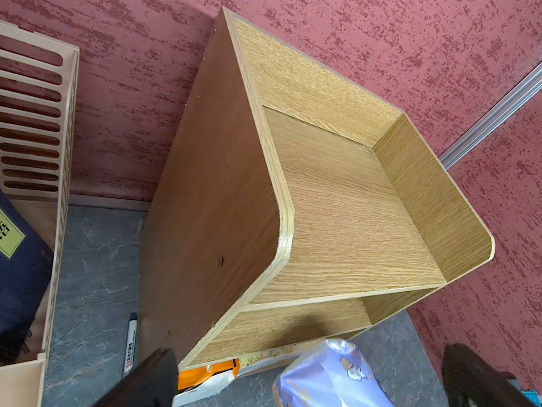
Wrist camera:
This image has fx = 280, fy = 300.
Counting only the direction the gripper points, the dark marker at (129, 343) is ahead of the jaw tips by 8.4 in.
The lateral shift required before the jaws line up with the dark marker at (129, 343) is 10.3 in to the left.
